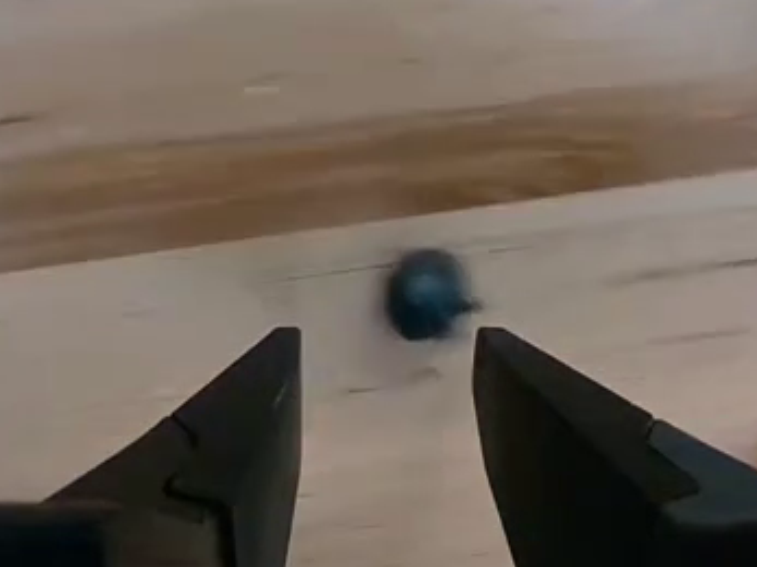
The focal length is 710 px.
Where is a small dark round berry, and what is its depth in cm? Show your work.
Pixel: (430, 293)
Edge pixels: (384, 312), (465, 279)
Size in the image = √((465 - 384)² + (312 - 279)²) = 87 px
Physical size ≈ 1.5 cm
Distance = focal length × physical size / size in the image = 710 × 1.5 / 87 = 12.2 cm
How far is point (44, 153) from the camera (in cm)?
10.5
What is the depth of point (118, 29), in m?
0.098
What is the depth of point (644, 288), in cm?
12.2
